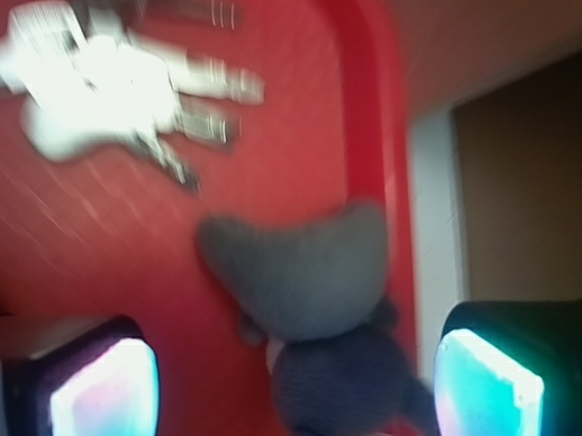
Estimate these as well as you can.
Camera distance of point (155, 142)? Around 0.116 meters.
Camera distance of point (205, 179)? Around 0.123 meters.
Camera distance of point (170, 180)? Around 0.118 meters.
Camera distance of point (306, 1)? Around 0.144 meters.
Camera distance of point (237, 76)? Around 0.129 meters.
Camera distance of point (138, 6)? Around 0.115 meters.
